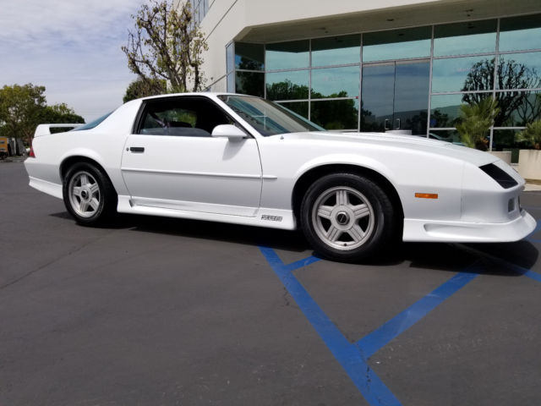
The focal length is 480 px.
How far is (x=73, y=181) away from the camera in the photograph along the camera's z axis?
5621 mm

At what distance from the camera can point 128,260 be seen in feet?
14.0

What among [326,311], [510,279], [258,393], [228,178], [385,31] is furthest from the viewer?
[385,31]

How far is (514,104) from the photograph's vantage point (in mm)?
13781

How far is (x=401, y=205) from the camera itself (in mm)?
3838

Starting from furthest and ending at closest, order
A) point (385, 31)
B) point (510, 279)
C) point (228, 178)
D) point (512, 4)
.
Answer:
point (385, 31), point (512, 4), point (228, 178), point (510, 279)

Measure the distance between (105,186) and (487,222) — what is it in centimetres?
390

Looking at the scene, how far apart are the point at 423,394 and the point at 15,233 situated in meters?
4.84

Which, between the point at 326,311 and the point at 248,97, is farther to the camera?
the point at 248,97

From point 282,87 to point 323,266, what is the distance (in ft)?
45.4

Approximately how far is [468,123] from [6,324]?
10.6 metres

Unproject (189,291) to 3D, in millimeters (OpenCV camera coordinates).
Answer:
(-578, 632, 3414)

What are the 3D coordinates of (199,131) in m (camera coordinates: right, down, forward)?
(-0.72, -0.73, 4.89)

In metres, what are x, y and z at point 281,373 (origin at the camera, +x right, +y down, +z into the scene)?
(0.05, 0.80, 2.25)

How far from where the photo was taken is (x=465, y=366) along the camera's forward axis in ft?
7.56

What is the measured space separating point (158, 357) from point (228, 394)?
52 cm

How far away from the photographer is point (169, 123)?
202 inches

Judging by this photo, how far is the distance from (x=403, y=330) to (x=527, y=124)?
30.4ft

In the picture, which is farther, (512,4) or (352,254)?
(512,4)

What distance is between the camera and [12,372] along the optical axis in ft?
7.49

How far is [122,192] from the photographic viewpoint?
17.3 ft

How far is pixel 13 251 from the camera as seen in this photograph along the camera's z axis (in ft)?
15.0

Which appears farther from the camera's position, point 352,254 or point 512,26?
point 512,26
